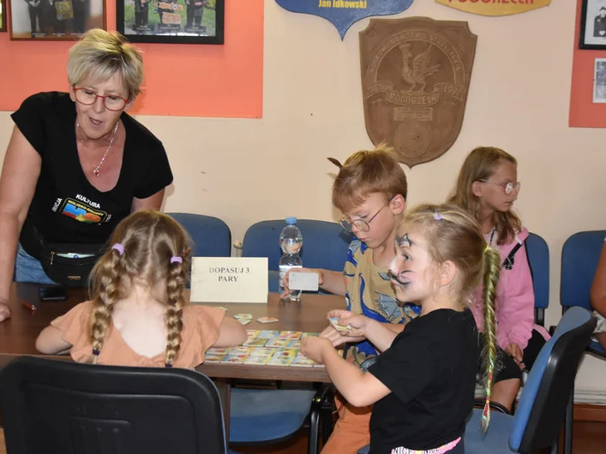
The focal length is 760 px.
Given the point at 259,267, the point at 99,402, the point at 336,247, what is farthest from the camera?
the point at 336,247

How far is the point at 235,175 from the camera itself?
3.95 metres

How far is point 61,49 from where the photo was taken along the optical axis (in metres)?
3.94

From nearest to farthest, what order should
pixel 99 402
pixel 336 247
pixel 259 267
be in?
pixel 99 402 → pixel 259 267 → pixel 336 247

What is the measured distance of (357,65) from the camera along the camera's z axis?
3.83 meters

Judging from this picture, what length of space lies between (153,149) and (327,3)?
5.09 feet

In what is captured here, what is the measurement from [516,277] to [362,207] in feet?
3.45

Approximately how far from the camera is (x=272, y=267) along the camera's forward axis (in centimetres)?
340

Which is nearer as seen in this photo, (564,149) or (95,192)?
(95,192)

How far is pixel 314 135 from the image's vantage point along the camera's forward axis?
389 cm

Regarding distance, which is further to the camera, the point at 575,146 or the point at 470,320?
the point at 575,146

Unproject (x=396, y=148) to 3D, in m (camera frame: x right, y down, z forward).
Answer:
(0.47, -0.39, 3.81)

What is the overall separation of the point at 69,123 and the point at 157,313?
96 centimetres

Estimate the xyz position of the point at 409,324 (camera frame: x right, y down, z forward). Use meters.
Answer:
(0.25, 0.23, 1.74)

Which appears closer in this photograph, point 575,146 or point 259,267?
point 259,267

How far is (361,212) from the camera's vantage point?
7.45 feet

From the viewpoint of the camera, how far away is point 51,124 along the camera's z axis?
2473mm

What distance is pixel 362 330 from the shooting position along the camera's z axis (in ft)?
6.17

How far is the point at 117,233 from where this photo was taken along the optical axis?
1915 millimetres

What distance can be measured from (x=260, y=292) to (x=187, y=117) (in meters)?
1.69

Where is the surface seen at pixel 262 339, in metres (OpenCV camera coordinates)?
(-0.11, 0.31, 2.06)

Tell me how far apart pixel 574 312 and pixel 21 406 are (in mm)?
1532

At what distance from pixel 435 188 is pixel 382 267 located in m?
1.70
